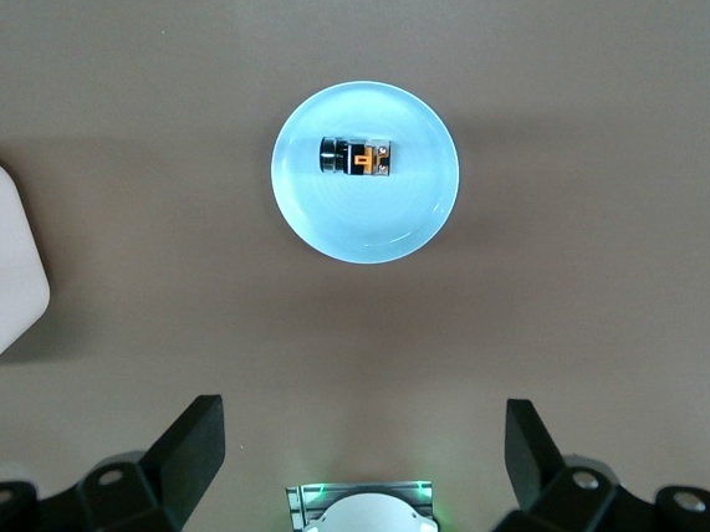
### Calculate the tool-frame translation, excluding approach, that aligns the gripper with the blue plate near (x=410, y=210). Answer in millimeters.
right: 25 mm, then up: 46 mm

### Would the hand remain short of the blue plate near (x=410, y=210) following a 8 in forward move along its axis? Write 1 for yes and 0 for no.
1

